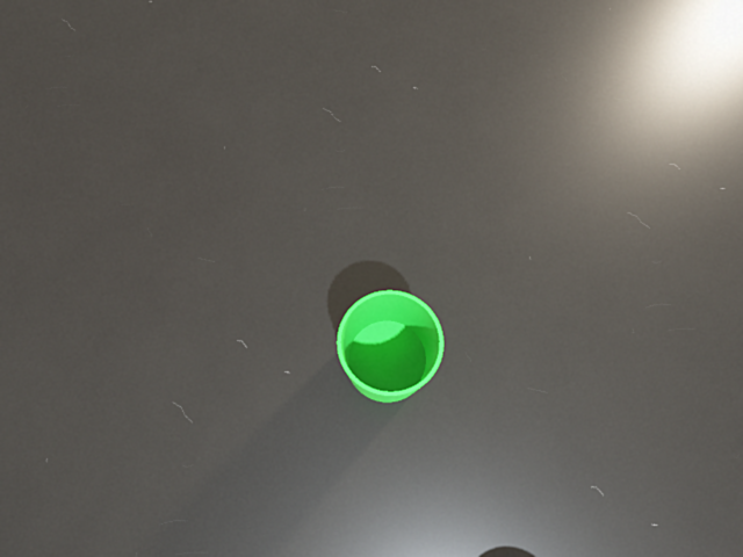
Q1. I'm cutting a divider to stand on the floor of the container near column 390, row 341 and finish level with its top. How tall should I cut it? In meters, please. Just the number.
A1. 0.08

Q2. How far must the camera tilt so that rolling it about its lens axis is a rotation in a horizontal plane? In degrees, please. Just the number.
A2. 18

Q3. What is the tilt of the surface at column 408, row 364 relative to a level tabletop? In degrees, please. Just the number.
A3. 0

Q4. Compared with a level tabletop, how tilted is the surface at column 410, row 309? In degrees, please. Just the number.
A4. 89

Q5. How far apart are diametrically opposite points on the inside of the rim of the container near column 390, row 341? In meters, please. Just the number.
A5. 0.07

